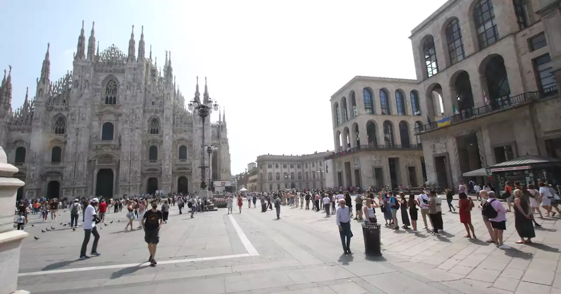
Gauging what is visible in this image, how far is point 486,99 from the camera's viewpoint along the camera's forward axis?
19281 mm

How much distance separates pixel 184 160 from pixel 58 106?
62.8 ft

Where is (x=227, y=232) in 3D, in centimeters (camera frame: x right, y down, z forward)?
(-217, 349, 1059)

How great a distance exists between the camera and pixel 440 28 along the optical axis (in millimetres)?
24031

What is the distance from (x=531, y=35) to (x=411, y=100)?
876 inches

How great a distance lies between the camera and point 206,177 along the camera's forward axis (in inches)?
1758

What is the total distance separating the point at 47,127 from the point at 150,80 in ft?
51.3

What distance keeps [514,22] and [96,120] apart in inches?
1888

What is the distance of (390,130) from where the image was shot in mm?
38625

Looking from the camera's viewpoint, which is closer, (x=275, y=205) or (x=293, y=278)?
(x=293, y=278)

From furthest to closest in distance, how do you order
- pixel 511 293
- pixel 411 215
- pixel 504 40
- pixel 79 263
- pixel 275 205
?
1. pixel 504 40
2. pixel 275 205
3. pixel 411 215
4. pixel 79 263
5. pixel 511 293

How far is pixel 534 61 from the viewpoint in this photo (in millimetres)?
17125

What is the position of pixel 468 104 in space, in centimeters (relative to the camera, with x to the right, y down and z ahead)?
(1785, -402, 2470)

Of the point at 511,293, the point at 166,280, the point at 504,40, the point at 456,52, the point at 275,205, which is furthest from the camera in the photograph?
the point at 456,52

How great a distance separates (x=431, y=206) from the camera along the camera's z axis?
8453 mm

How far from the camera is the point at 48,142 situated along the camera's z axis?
3638 centimetres

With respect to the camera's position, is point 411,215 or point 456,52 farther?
point 456,52

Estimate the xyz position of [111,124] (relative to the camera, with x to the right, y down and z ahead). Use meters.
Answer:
(-25.11, -3.43, 38.72)

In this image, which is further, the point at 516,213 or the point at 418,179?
the point at 418,179

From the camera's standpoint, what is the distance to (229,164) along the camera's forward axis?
59.7 meters

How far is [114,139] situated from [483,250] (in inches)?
1696

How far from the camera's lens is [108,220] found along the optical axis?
16.7 metres

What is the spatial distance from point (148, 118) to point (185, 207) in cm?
1844
